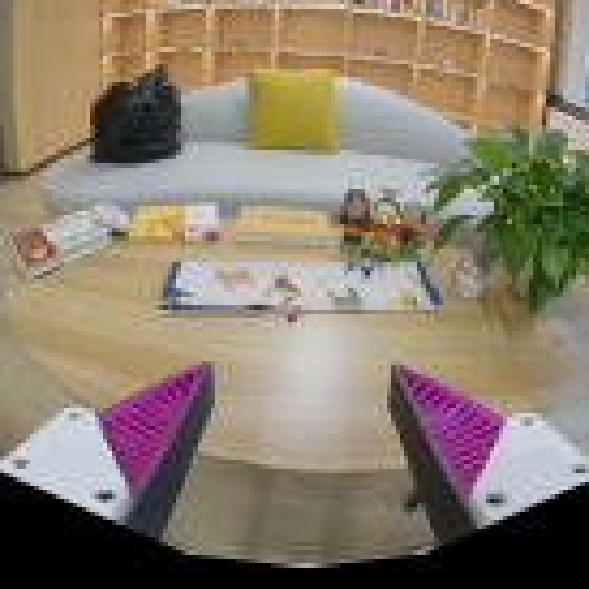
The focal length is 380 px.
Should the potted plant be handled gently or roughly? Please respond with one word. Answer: Gently
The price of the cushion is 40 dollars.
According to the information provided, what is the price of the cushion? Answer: 40 dollars
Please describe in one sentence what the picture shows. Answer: The picture shows two gripper fingers before a wooden table bearing books, colourful figurines and a leafy green plant, with a sofa and lit shelves behind it.
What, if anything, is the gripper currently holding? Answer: Nothing at all
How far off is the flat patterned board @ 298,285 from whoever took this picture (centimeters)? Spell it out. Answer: sixty-seven centimetres
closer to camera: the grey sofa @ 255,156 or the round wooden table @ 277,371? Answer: the round wooden table
